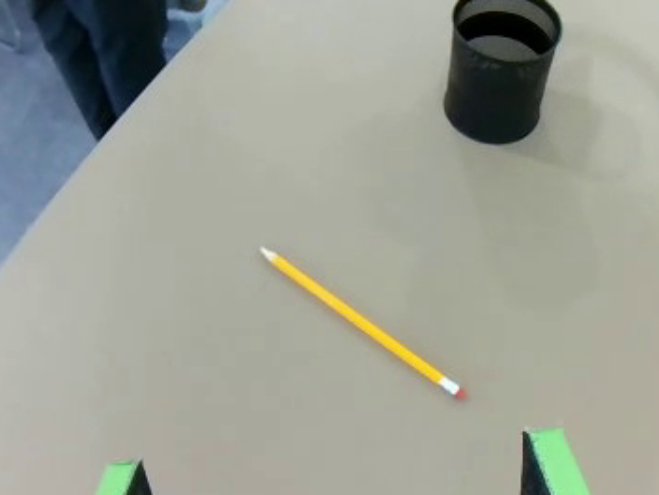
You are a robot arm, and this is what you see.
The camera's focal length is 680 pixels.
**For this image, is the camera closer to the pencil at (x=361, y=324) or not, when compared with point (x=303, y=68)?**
Yep.

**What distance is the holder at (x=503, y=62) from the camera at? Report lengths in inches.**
18.0 in.

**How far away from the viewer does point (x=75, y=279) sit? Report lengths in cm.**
51.4 cm.

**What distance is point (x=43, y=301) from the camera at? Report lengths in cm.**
50.6 cm.

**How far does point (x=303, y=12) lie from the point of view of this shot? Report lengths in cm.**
62.9 cm.

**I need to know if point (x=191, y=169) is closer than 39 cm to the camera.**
Nope.

